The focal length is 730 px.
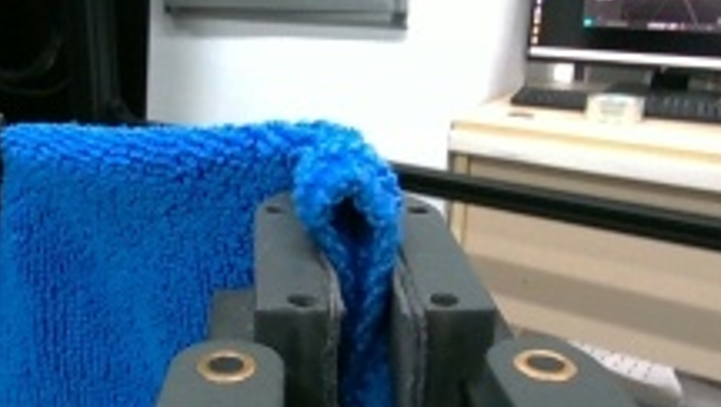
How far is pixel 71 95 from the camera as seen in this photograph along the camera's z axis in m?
1.511

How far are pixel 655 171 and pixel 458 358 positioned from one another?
129.1cm

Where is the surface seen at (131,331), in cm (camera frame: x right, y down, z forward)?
(-4.8, 2.7, 14.8)

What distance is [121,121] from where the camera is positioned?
153.6 centimetres

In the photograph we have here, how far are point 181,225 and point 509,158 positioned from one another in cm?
131.9

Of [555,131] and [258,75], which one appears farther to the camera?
[258,75]

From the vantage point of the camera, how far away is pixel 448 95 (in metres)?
1.431

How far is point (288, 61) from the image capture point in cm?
158.5

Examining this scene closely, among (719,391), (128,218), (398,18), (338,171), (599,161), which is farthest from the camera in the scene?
(719,391)

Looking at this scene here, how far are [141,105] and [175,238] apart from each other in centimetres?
151.0

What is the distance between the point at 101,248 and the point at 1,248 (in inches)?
1.34

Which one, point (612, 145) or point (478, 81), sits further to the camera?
point (478, 81)

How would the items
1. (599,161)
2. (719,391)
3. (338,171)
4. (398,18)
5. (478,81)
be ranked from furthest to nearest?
(719,391)
(478,81)
(398,18)
(599,161)
(338,171)

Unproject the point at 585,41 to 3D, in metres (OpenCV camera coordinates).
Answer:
(0.502, -0.367, 1.709)

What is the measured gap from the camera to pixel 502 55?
1646 mm

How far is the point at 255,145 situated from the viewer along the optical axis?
119mm

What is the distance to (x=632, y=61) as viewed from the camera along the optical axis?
1.670 m

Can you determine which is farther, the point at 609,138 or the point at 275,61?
the point at 275,61

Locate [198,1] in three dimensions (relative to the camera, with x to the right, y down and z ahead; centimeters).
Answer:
(-37.7, -46.8, 164.8)

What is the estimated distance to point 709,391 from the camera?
1.886 meters

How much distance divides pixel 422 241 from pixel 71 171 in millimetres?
92

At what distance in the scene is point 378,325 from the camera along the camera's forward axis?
0.289 feet

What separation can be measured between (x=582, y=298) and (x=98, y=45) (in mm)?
1105
